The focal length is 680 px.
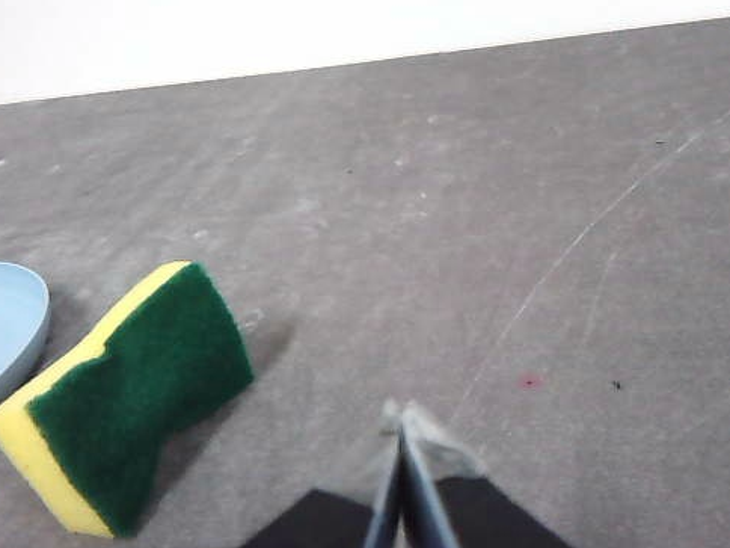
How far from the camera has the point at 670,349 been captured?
0.981 feet

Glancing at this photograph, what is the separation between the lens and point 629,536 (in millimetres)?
229

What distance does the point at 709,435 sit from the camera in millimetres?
256

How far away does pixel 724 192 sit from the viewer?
15.71 inches

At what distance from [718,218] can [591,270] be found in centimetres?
8.6

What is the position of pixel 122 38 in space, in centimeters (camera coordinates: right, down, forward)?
(-27.2, -26.6, 79.8)

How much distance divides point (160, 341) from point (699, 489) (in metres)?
0.217

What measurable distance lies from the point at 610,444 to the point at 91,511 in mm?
199

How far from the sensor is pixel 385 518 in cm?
10.5

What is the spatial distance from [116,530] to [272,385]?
0.308ft

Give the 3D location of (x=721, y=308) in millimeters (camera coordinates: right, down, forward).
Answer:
(169, 16, 314)

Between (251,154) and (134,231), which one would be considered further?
(251,154)

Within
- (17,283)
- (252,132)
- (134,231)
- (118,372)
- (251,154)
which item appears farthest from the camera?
(252,132)

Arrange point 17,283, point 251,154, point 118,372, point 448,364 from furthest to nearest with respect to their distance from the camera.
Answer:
1. point 251,154
2. point 17,283
3. point 448,364
4. point 118,372

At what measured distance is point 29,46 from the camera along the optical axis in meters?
0.820

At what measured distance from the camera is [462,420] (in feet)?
0.945

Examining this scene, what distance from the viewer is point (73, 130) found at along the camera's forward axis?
729mm

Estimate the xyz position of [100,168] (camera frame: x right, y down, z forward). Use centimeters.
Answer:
(-23.4, -9.3, 62.3)

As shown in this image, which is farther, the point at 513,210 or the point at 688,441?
the point at 513,210

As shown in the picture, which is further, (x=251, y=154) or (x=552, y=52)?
(x=552, y=52)

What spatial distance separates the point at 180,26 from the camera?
77.9 centimetres

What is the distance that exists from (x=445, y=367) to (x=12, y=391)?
0.215 meters

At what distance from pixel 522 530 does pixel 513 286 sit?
0.934 feet
